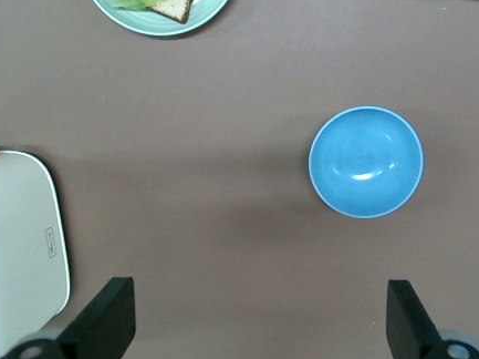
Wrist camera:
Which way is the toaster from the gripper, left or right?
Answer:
left
